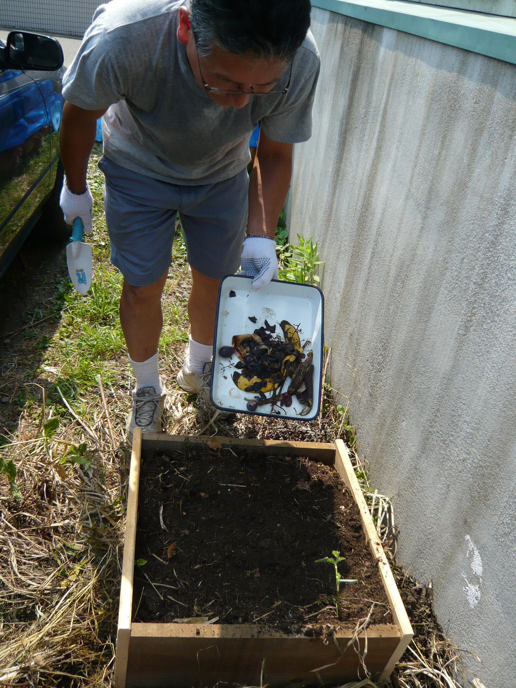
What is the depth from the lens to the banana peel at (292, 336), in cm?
238.3
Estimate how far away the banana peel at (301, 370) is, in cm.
226.2
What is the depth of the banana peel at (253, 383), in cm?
224.0
